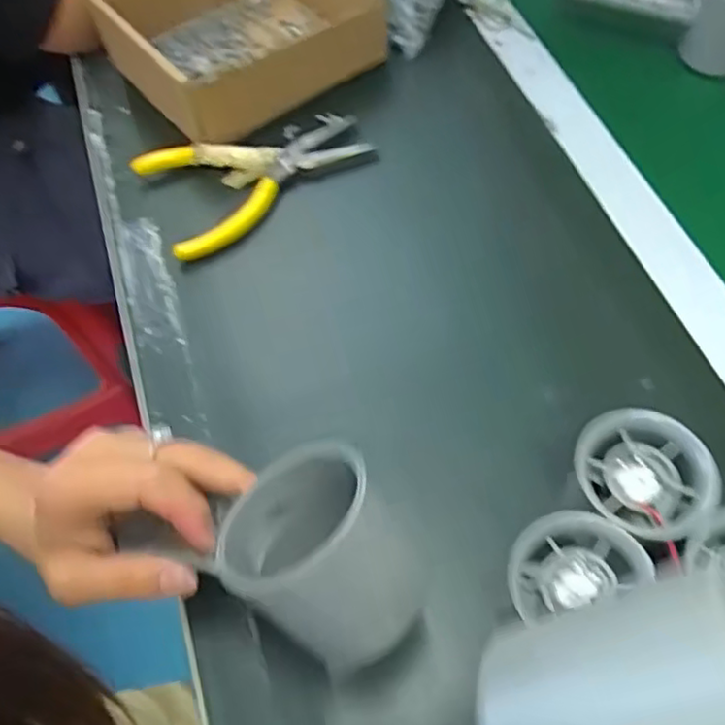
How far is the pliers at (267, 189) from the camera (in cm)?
42.7
